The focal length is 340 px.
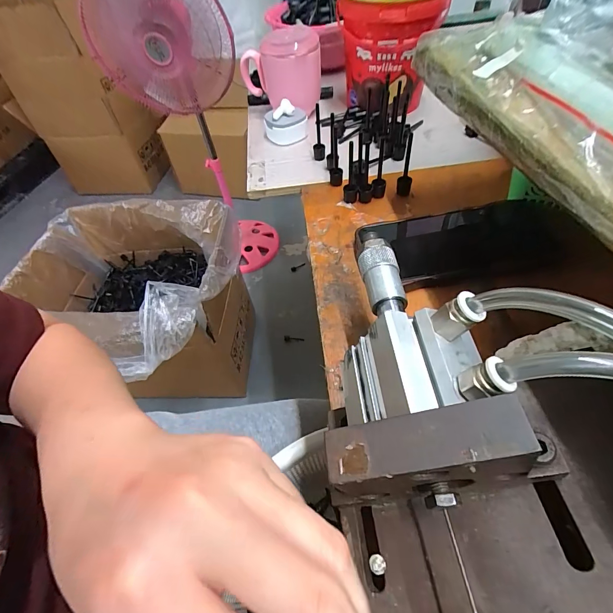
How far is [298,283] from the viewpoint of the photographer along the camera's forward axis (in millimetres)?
1247

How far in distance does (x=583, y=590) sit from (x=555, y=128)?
20.2 cm

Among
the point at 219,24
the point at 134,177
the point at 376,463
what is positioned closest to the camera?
the point at 376,463

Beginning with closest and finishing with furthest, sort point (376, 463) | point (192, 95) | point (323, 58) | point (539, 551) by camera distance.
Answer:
point (376, 463) → point (539, 551) → point (323, 58) → point (192, 95)

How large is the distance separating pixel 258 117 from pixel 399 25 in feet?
0.72

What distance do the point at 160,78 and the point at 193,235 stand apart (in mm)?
412

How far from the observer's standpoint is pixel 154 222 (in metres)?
0.89

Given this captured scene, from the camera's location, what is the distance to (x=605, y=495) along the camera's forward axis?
0.478 ft

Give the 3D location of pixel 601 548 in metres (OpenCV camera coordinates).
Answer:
(0.118, 0.097, 0.137)

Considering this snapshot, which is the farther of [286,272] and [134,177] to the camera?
[134,177]

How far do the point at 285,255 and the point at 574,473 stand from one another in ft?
4.03

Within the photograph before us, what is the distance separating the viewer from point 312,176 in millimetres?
405

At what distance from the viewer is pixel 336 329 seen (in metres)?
0.27

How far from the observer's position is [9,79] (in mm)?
1405

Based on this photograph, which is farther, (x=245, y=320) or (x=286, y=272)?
(x=286, y=272)

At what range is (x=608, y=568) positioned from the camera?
5.24 inches

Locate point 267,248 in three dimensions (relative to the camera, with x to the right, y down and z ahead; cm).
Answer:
(-15.5, -23.0, 134.8)

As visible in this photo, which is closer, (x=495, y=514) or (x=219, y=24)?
(x=495, y=514)

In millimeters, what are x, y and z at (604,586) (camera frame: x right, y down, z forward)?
(115, 108, 131)

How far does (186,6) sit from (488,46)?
2.809 ft

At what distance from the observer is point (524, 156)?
0.577ft

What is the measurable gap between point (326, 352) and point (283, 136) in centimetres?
32.6

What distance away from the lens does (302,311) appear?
1142 millimetres
